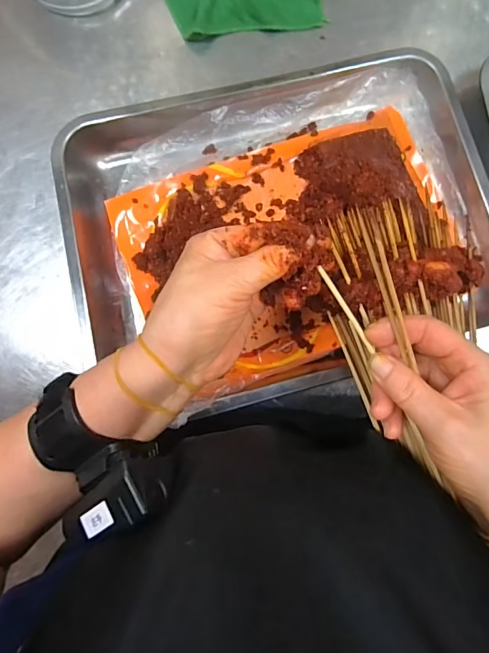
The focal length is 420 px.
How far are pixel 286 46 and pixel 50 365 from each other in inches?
16.23

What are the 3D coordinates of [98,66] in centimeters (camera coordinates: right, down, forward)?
(-15.9, -28.4, 42.6)

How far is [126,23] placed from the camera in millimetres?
426

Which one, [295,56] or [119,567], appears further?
[295,56]

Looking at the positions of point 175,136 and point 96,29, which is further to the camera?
point 96,29

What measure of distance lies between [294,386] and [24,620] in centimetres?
22.0

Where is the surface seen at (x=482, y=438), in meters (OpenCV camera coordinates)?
(0.128, 0.057, 0.232)

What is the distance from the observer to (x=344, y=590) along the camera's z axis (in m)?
0.205

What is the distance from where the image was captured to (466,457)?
0.231m

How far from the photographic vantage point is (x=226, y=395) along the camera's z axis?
0.370m

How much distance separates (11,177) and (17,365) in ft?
0.628

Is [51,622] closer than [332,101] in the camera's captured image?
Yes

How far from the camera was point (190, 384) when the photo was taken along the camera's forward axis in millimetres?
263

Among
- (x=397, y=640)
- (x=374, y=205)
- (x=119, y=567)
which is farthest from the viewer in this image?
(x=374, y=205)

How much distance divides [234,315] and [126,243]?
0.216m

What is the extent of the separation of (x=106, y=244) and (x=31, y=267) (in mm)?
84

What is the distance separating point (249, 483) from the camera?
0.817 ft

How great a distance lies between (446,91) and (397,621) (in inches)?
16.29

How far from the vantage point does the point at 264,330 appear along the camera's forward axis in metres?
0.412

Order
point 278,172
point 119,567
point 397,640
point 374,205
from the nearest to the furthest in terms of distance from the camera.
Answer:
point 397,640, point 119,567, point 374,205, point 278,172

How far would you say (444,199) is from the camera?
0.393 m

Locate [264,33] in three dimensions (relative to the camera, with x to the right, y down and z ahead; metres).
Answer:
(0.022, -0.331, 0.422)

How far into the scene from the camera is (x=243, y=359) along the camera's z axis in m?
0.400
